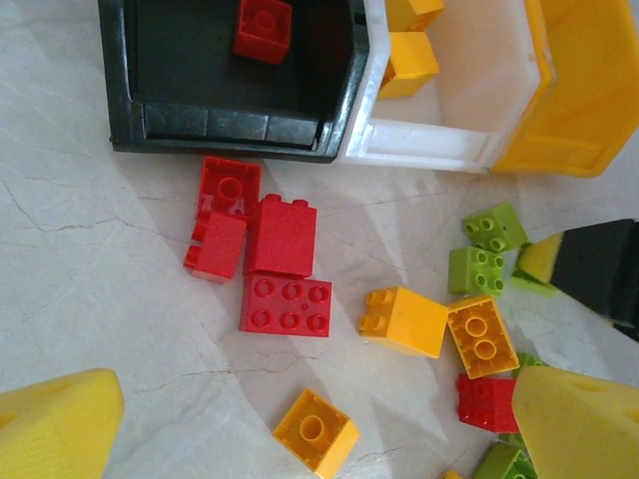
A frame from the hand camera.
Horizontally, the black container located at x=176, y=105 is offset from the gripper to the left.
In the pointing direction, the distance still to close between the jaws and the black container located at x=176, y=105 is 13 centimeters.
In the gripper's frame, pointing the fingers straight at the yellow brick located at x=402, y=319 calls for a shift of 5 centimeters to the right and 7 centimeters down.
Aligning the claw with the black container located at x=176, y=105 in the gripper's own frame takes 7 centimeters to the left and 5 centimeters up.
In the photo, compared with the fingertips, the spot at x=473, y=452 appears lower.
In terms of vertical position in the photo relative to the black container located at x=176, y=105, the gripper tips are further down.
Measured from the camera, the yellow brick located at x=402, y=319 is 23 centimeters away.
